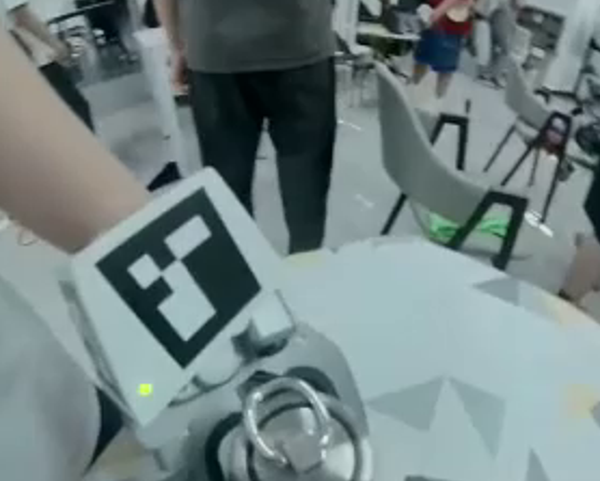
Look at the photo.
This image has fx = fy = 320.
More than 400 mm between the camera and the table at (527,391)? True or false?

false

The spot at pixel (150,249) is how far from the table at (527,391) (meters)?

0.320 m

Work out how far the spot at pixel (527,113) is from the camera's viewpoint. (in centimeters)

145.3 cm

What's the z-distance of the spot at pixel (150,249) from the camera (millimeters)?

107 mm

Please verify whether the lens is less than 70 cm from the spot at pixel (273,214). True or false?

false

